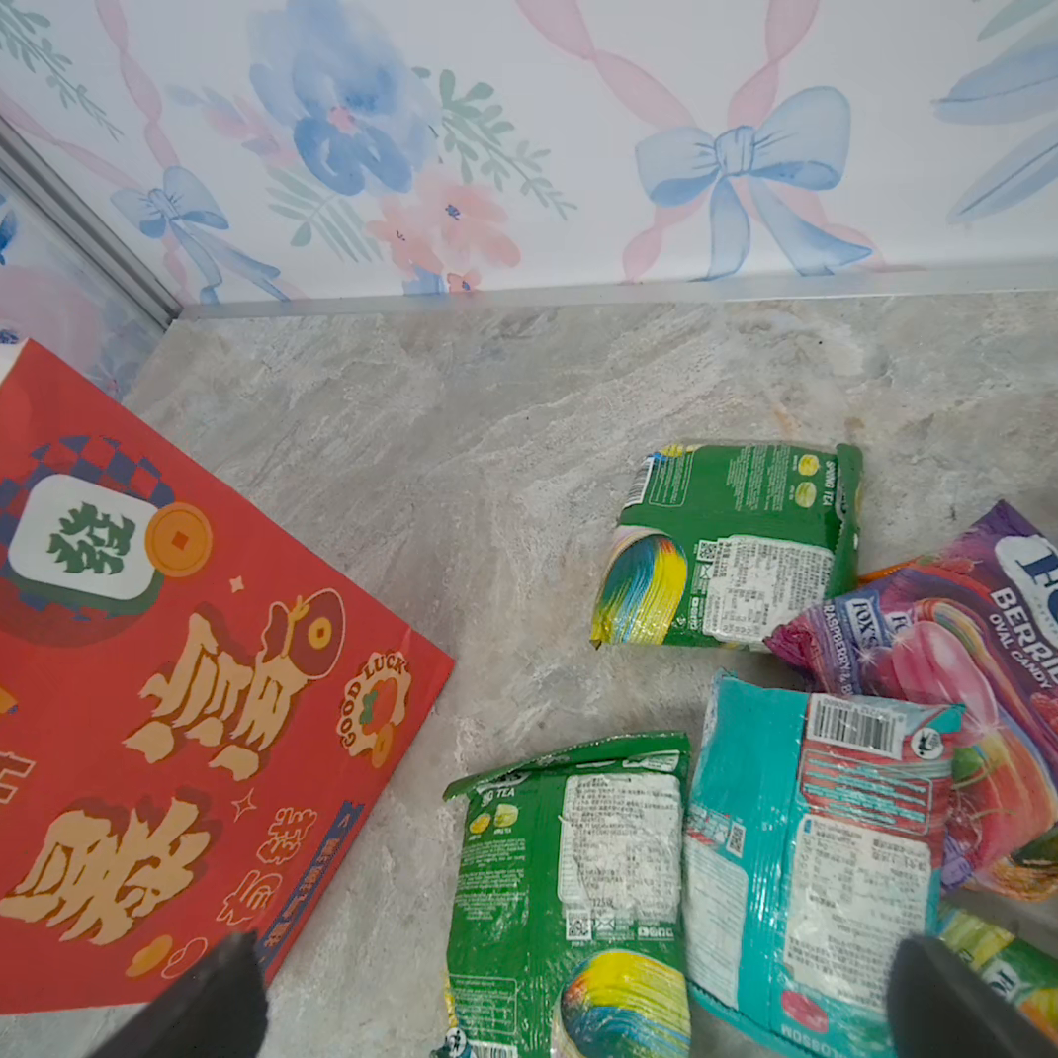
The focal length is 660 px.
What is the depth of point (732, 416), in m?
0.448
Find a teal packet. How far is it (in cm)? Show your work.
Location: (823, 776)
Edges: (686, 875), (938, 911)
Size in pixels = √((938 − 686)² + (911 − 875)²) = 255 px
True size ≈ 10.5 cm
Depth = focal length × true size / size in pixels = 660 × 10.5 / 255 = 27.2 cm
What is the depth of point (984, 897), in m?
0.296
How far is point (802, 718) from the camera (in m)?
0.276
